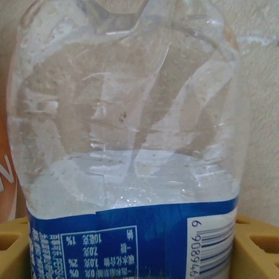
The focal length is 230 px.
Operator: Which is at less depth: pixel <271, 24> or pixel <77, 137>?
A: pixel <77, 137>
B: pixel <271, 24>
Robot: A
Operator: Determine whether the blue-labelled bottle @ <129, 116> is positioned farther from the camera than pixel <6, 32>.
A: No
B: Yes
Robot: A
Operator: How far does the camera sit from pixel <141, 96>?
A: 11.2 centimeters
B: 6.4 centimeters
Robot: B
Operator: Depth to pixel <88, 83>, please.
A: 4.1 centimeters
B: 6.5 centimeters
Robot: B
Operator: What distance is pixel <130, 103> from the camera at?
A: 4.2 centimeters
B: 6.4 centimeters
Robot: B
